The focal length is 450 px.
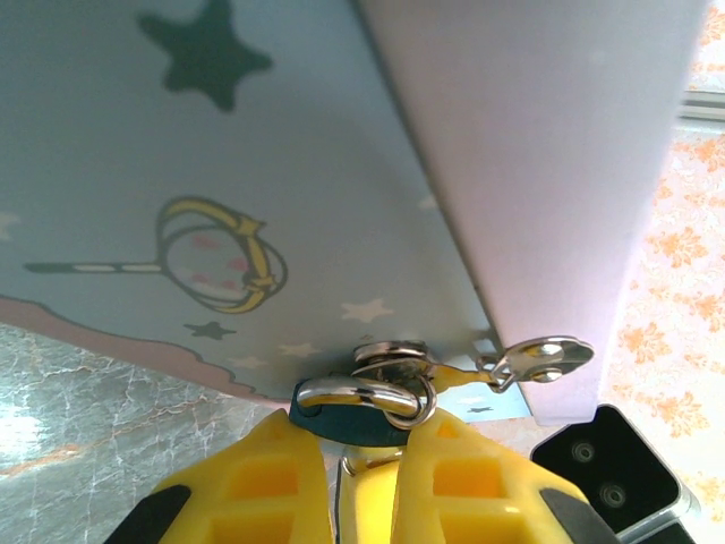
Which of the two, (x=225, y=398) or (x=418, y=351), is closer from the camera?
(x=418, y=351)

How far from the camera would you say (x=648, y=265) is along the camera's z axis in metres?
0.62

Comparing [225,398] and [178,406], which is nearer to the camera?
[178,406]

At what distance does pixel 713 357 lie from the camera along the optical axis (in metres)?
0.56

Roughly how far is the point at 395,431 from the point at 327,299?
0.109 feet

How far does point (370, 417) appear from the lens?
0.08 m

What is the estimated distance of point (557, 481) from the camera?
0.215 ft

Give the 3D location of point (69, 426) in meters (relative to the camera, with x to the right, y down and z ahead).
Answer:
(-0.098, 0.052, 0.151)

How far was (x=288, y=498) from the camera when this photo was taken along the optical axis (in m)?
0.06

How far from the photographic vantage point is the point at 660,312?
60.3cm

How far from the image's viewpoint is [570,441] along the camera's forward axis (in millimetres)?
184

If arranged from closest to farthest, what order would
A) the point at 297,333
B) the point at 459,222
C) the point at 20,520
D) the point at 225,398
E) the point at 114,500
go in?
the point at 459,222 → the point at 297,333 → the point at 20,520 → the point at 114,500 → the point at 225,398

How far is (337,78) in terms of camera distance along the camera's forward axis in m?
0.04

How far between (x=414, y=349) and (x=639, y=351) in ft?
2.15

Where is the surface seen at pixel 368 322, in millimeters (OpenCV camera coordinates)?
(2, 8, 69)

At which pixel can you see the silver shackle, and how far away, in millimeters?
(365, 397), 74 millimeters

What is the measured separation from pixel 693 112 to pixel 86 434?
2.602ft

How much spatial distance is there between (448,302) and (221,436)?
7.29 inches
